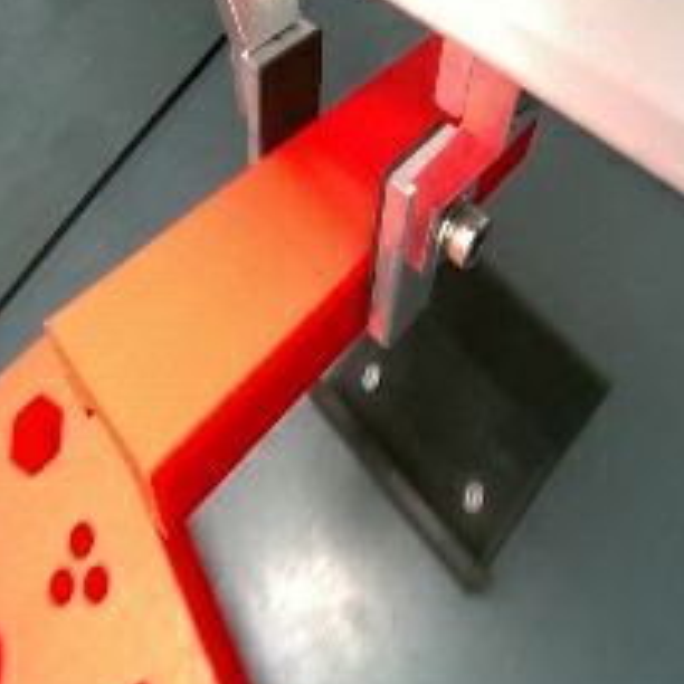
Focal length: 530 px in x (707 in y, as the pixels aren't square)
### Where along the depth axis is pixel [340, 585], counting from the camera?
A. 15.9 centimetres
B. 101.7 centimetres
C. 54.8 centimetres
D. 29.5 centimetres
D

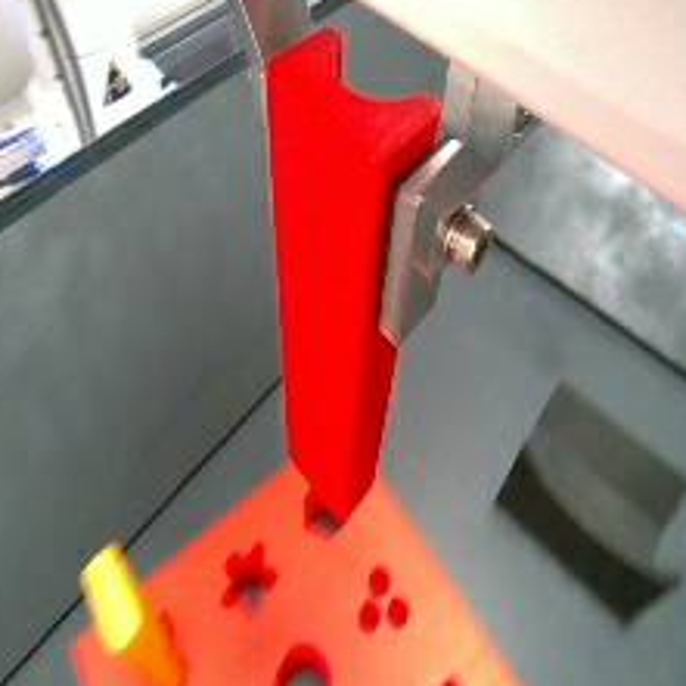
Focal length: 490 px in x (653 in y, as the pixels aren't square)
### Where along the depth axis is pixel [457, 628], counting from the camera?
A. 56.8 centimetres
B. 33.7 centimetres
B

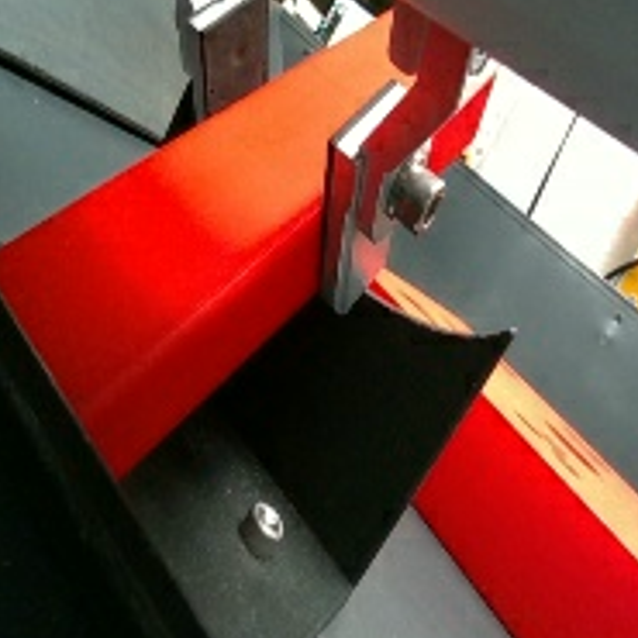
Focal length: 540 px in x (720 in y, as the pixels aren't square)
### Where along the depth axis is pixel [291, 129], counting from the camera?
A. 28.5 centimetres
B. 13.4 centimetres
B

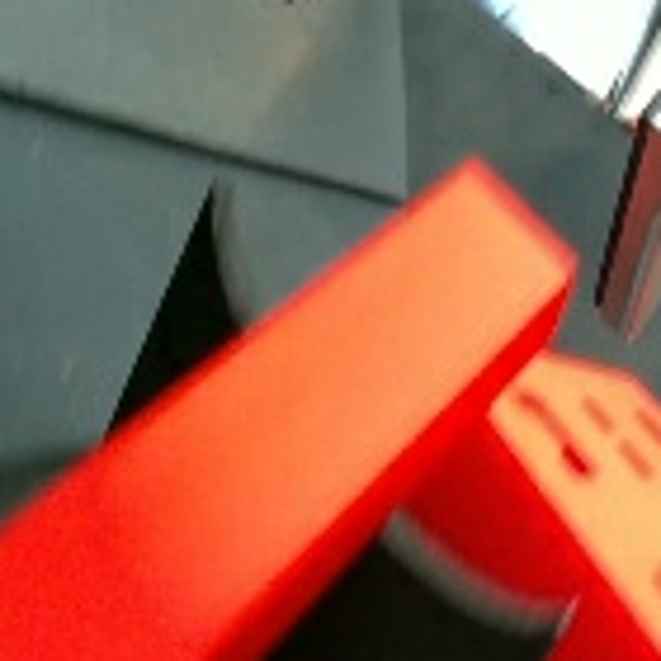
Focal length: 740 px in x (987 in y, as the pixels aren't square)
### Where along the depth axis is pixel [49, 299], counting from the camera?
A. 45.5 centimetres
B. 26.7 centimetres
B

